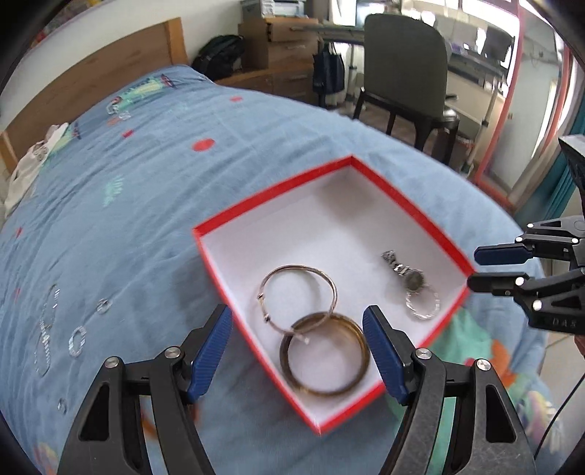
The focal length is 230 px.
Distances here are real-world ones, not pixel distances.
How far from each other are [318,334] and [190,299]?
0.406ft

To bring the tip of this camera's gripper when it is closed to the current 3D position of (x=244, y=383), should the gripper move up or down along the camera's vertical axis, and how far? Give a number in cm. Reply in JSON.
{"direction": "down", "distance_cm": 7.3}

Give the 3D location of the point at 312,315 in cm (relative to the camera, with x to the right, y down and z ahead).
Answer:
(1.3, 5.8, 18.9)

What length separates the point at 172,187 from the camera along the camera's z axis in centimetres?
29.6

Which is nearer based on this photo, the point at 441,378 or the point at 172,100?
the point at 441,378

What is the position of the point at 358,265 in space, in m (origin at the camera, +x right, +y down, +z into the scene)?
(0.062, 0.017, 0.221)

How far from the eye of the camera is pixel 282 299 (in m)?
0.20

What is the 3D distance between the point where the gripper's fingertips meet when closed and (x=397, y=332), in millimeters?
62

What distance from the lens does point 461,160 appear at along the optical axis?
3.326ft

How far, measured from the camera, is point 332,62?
1157 millimetres

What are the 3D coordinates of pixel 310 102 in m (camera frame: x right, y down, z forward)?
(0.115, -1.226, 1.602)

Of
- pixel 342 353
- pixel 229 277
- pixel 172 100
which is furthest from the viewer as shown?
pixel 172 100

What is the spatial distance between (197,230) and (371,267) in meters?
0.18

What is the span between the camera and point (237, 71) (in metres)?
1.21

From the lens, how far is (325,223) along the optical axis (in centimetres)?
24.9

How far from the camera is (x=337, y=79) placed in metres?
1.29

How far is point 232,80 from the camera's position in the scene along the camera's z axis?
3.661 feet

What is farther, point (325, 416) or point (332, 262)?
point (332, 262)

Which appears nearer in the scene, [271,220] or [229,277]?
[229,277]

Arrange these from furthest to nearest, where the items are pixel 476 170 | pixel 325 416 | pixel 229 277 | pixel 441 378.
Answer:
pixel 476 170
pixel 229 277
pixel 325 416
pixel 441 378

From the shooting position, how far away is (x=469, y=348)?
0.521 feet

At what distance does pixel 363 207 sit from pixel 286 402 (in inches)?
8.80

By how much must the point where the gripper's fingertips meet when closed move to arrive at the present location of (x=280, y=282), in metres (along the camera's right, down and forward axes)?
(-0.015, -0.003, 0.080)

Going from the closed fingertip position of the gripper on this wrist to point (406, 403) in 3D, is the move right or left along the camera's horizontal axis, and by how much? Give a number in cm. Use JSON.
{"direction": "right", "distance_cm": 3.9}

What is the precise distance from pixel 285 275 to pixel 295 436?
0.15 m

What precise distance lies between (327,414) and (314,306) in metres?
0.10

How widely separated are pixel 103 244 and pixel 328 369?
33.0cm
